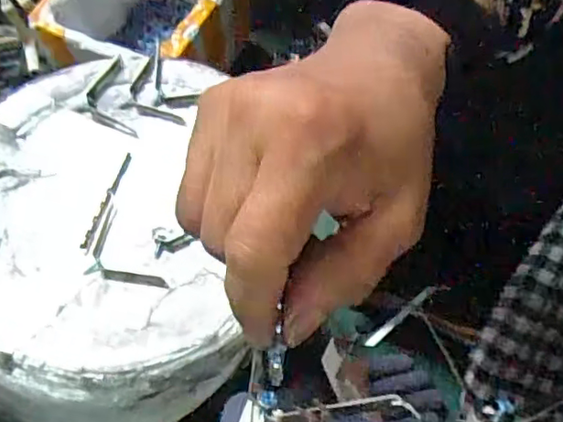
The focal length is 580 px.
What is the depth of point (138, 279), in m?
0.386
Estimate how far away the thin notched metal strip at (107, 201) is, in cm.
41.8
